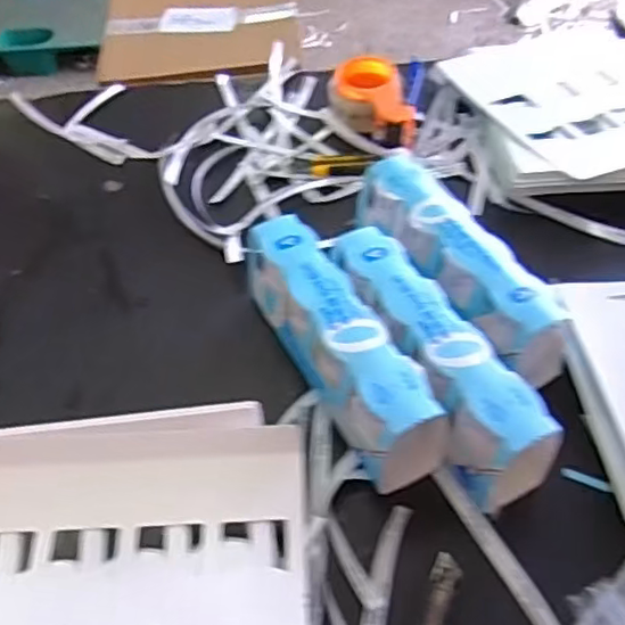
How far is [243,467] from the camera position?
21.92 inches

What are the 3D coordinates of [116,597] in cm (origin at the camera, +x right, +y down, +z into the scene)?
(-14.2, 20.7, 51.4)

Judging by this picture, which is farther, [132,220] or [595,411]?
[132,220]

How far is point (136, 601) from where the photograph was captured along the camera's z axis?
511 mm

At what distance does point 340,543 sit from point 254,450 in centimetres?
10.8

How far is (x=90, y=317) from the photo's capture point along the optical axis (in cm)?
75.3

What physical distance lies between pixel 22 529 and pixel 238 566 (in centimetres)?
17.0

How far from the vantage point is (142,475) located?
1.815 feet

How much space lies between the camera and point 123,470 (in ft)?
1.820

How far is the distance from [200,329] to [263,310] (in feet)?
0.226

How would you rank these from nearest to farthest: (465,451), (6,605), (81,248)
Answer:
(6,605), (465,451), (81,248)

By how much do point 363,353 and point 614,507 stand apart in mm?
241

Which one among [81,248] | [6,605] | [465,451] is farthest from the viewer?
[81,248]

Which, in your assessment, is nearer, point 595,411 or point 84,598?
point 84,598

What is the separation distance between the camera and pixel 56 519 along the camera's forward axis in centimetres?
54.4

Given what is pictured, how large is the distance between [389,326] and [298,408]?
116 mm

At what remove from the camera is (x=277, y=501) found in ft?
1.798

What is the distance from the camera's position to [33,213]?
2.863 ft

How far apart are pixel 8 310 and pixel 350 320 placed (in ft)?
1.284

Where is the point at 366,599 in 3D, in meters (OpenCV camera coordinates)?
(0.042, 0.223, 0.552)

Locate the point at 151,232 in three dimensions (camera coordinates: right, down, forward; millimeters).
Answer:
(-189, -94, 827)

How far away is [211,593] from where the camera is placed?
0.514 m
